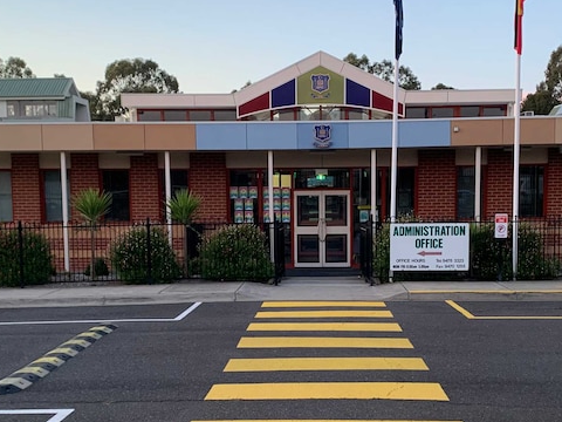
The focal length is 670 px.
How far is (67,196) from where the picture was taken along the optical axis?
19553mm

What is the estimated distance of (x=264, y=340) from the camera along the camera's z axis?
382 inches

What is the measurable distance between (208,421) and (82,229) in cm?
1251

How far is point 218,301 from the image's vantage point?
13962mm

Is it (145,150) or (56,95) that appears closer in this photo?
(145,150)

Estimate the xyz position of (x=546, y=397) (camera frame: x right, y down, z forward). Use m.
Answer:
(2.70, 1.90, 6.62)

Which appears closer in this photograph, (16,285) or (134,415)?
(134,415)

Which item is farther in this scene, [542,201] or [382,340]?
[542,201]

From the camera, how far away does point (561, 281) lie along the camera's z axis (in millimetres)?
15544

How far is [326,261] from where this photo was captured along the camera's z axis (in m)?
19.9

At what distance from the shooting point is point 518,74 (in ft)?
52.0

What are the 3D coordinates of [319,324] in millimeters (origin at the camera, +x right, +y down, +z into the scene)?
(633, 1878, 10981)

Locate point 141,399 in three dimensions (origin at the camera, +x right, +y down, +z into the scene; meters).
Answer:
(-1.45, 1.95, 6.86)

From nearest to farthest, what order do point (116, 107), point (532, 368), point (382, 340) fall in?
point (532, 368)
point (382, 340)
point (116, 107)

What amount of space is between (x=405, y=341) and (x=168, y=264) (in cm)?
849

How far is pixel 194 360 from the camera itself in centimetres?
855

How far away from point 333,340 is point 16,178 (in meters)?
14.0

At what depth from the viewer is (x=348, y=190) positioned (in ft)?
65.5

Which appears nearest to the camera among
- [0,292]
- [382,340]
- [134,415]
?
[134,415]

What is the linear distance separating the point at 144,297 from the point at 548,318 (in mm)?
8101

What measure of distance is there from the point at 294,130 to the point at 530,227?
6.70m

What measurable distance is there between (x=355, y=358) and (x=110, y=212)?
45.3 ft

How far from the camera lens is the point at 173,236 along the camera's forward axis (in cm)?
1849
